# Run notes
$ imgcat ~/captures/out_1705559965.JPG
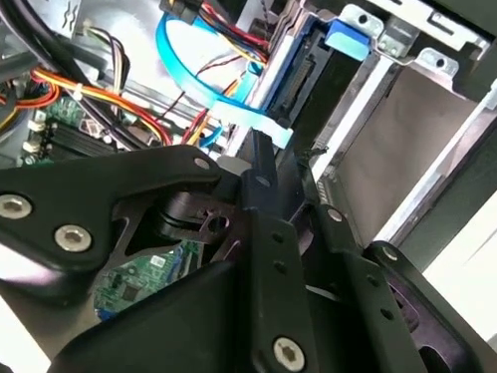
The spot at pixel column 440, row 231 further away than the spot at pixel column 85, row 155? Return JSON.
{"result": false}
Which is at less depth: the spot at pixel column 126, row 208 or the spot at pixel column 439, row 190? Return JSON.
{"result": "spot at pixel column 126, row 208"}
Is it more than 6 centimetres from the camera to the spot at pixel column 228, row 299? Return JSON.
{"result": true}
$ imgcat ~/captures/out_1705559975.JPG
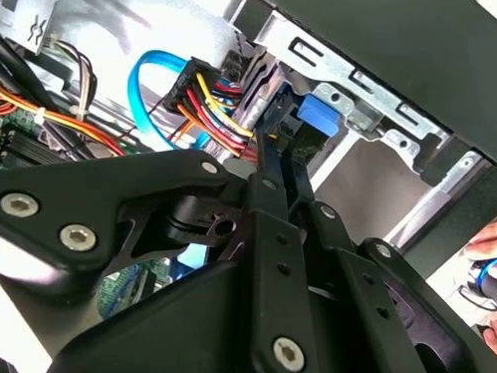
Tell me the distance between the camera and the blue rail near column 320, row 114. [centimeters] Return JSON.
{"result_cm": 15.3}
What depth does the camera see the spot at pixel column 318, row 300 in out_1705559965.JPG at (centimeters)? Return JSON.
{"result_cm": 9.0}
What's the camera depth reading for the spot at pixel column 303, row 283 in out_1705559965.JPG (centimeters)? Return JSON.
{"result_cm": 8.1}
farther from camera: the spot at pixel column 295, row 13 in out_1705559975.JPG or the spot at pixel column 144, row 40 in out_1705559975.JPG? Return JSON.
{"result": "spot at pixel column 144, row 40 in out_1705559975.JPG"}
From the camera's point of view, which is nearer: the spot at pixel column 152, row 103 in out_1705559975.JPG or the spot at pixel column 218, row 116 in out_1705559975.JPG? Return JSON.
{"result": "spot at pixel column 218, row 116 in out_1705559975.JPG"}
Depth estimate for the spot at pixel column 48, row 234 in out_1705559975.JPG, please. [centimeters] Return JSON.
{"result_cm": 6.8}
